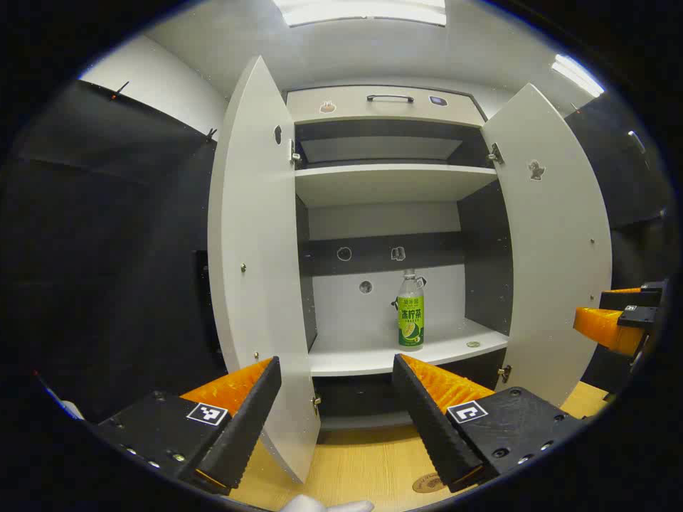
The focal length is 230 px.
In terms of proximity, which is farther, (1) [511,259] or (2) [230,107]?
(1) [511,259]

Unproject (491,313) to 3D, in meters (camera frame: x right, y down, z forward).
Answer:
(0.405, 0.173, 0.506)

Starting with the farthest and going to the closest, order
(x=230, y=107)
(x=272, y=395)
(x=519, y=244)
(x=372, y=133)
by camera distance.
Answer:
(x=372, y=133) > (x=519, y=244) > (x=230, y=107) > (x=272, y=395)

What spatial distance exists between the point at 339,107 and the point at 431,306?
2.226 ft

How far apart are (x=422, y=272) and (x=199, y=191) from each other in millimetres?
945

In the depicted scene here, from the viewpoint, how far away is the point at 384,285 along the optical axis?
0.669 meters

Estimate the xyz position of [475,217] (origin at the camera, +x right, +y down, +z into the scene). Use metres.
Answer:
(0.380, -0.124, 0.567)

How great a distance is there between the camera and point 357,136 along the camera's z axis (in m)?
0.500

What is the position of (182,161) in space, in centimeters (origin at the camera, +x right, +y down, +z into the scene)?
(-64.4, -44.2, 69.0)

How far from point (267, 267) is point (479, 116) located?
624 millimetres

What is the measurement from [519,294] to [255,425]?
0.524 m

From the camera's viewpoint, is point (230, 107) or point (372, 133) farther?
point (372, 133)

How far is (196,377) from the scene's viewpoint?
0.664 metres

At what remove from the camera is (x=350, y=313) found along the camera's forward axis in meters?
0.668

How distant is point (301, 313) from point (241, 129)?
0.340m

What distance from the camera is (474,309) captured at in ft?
1.985

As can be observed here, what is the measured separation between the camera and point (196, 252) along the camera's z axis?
0.807m

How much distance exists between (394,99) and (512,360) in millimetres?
740

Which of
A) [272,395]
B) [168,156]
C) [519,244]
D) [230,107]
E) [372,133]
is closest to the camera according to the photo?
[272,395]

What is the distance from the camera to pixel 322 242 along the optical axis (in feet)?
2.183

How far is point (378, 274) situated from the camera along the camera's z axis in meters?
0.668

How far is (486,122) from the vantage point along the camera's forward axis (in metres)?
0.375

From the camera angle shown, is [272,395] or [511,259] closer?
[272,395]
